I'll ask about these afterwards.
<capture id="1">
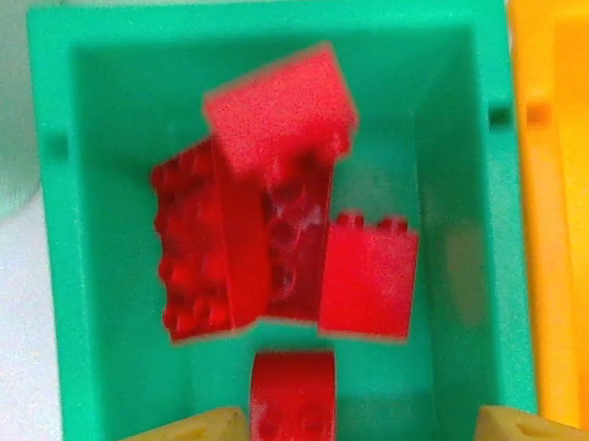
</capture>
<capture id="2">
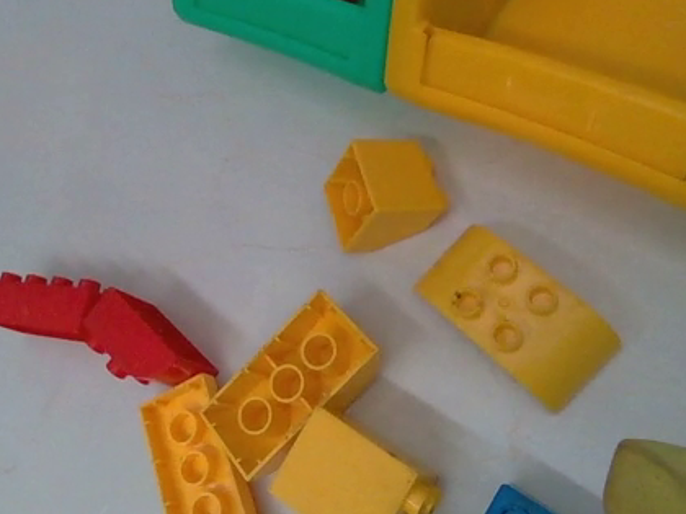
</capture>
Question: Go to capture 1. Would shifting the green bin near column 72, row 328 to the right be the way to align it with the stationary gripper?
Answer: Yep.

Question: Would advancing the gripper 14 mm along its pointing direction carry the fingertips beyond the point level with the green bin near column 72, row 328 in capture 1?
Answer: Nope.

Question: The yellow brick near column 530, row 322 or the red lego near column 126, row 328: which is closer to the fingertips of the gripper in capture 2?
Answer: The yellow brick.

